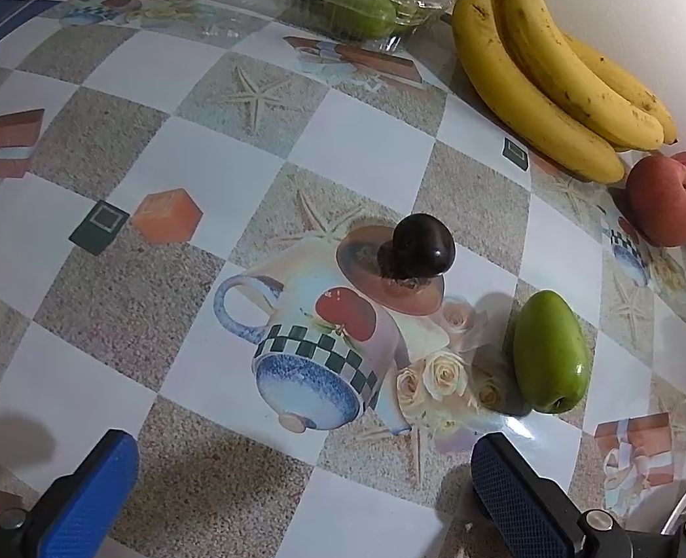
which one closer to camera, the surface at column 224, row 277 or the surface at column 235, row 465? the surface at column 235, row 465
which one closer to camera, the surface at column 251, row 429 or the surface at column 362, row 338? the surface at column 251, row 429
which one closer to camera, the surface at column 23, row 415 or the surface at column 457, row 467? the surface at column 23, row 415
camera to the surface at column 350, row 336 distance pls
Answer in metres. ~0.165 meters
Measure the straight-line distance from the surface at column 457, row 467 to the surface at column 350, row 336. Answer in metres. ~0.075 meters
